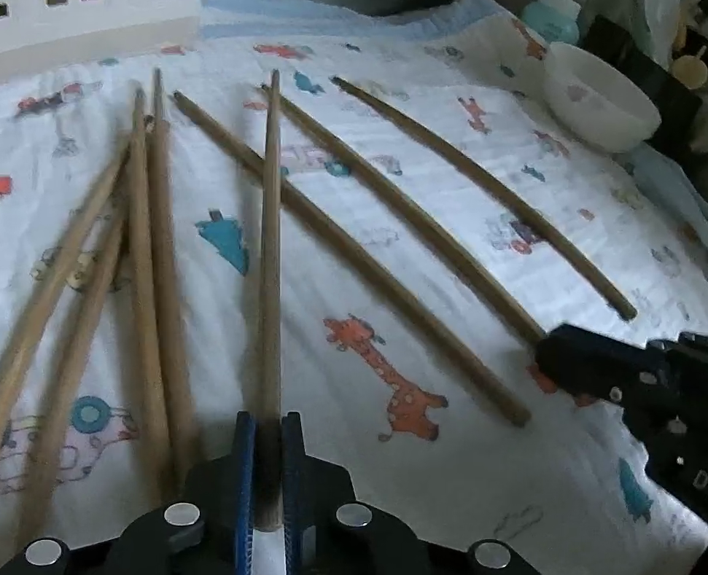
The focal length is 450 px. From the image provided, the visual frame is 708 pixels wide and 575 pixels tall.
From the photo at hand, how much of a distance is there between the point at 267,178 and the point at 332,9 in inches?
12.88

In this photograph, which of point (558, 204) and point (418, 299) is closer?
point (418, 299)

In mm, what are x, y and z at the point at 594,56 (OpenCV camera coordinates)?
(262, -238, 376)

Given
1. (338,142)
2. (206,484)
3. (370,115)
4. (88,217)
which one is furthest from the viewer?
(370,115)

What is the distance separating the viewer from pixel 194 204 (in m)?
0.17

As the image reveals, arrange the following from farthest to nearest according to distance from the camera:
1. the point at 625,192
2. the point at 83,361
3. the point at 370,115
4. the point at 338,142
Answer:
the point at 625,192 > the point at 370,115 > the point at 338,142 > the point at 83,361

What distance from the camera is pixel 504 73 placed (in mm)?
407

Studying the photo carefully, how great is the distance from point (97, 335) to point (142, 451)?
0.04 m

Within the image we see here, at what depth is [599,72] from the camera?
1.233ft

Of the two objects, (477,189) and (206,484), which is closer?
(206,484)

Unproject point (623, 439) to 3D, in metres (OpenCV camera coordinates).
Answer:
(0.121, 0.062, 0.163)

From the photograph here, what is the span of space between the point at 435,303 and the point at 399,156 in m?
0.10

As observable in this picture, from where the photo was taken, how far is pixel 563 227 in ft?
0.81

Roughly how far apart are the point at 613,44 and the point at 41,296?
58.7 centimetres

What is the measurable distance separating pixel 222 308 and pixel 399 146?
0.15m

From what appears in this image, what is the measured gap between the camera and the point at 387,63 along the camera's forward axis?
333mm

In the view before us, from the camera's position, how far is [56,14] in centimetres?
19.8

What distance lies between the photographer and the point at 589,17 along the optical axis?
391 mm

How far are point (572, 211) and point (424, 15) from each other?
11.59 inches

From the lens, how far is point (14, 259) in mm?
132

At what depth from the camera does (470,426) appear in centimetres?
14.7

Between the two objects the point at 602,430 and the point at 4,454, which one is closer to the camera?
the point at 4,454

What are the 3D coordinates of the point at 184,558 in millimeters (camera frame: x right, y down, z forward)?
(-28, 49, 65)
